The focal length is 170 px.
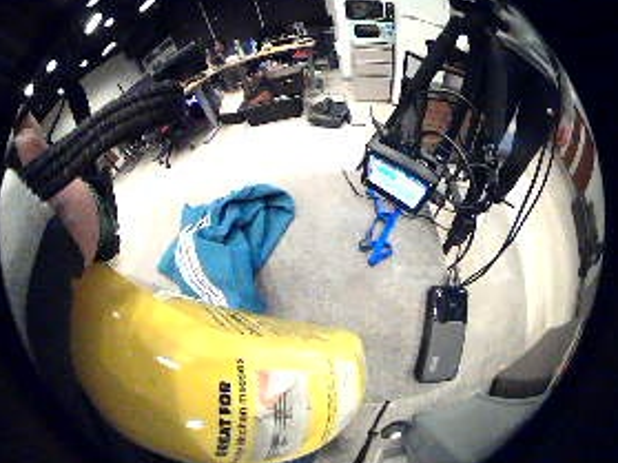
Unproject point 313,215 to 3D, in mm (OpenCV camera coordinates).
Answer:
(9, -29, 317)

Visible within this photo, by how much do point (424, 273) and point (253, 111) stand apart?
172.2 centimetres

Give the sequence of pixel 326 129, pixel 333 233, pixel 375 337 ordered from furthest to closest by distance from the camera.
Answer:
pixel 326 129, pixel 333 233, pixel 375 337

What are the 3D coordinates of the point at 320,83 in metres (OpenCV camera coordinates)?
(0.154, -1.736, 1.520)

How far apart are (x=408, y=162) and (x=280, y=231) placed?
0.240m

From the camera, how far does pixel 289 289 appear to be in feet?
0.871

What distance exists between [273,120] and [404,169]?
5.222 ft

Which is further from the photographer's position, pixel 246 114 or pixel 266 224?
pixel 246 114

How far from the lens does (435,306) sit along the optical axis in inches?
7.68

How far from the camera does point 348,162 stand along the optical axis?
1.004 metres

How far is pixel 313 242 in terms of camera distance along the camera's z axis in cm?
29.5

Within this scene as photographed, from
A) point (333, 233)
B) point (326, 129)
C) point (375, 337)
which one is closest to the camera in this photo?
point (375, 337)

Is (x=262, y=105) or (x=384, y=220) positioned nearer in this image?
(x=384, y=220)

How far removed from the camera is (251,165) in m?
1.190

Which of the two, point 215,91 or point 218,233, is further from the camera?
point 215,91

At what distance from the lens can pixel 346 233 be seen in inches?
11.51

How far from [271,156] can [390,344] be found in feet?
4.245

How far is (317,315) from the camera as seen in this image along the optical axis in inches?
9.49

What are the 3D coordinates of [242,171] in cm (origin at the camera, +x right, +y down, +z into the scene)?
(-50.9, -45.9, 117.9)

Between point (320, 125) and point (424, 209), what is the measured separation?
1282 millimetres

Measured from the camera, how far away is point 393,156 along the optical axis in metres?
0.221

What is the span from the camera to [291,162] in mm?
1106

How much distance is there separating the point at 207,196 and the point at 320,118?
3.847 feet
